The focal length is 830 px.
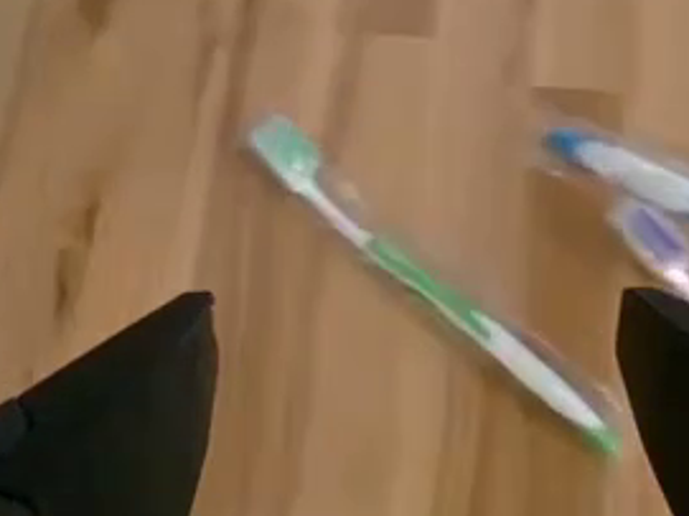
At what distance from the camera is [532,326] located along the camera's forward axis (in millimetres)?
321

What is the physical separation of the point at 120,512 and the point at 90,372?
14 millimetres

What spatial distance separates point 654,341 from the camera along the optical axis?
9.6 cm

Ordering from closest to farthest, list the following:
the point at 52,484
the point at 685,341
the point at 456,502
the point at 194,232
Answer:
the point at 52,484, the point at 685,341, the point at 456,502, the point at 194,232

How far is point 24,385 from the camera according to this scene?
33.0 centimetres

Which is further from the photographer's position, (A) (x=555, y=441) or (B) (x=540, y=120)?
(B) (x=540, y=120)

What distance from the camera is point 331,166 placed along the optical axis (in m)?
0.342

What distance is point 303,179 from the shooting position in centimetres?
33.6

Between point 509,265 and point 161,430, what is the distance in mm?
258

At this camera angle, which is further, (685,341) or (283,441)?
(283,441)

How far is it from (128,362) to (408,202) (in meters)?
0.260

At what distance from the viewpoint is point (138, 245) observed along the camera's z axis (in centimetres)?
34.0

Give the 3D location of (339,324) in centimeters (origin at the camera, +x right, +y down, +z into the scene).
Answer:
(-0.2, 2.5, 32.7)

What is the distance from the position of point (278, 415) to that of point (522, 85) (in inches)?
6.66

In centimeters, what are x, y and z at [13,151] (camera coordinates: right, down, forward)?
(-14.3, -4.7, 35.3)

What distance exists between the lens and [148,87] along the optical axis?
0.356 metres

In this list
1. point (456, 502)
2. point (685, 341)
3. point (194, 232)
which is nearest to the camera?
point (685, 341)

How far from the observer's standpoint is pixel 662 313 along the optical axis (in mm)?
95

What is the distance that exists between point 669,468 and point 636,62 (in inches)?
11.22

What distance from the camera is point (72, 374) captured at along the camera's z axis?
8.0 centimetres

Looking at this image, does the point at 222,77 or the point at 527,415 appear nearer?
the point at 527,415

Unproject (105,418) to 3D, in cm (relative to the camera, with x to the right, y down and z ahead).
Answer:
(-2.0, 1.3, 7.1)
